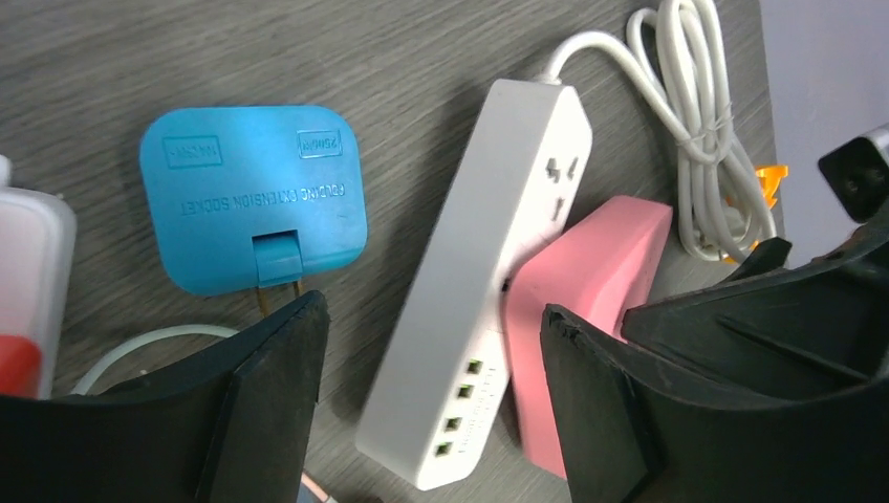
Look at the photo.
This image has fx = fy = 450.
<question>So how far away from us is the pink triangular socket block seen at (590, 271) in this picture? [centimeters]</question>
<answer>It's 16.3 centimeters away.</answer>
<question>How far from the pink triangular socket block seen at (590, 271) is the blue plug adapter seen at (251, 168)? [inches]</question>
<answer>roughly 4.7 inches</answer>
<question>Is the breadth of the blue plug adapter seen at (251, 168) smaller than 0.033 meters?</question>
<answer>No.</answer>
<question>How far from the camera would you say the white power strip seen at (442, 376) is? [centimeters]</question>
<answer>Roughly 16.3 centimeters from the viewpoint.</answer>
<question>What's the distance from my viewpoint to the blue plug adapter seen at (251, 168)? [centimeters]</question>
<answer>About 13.7 centimeters.</answer>
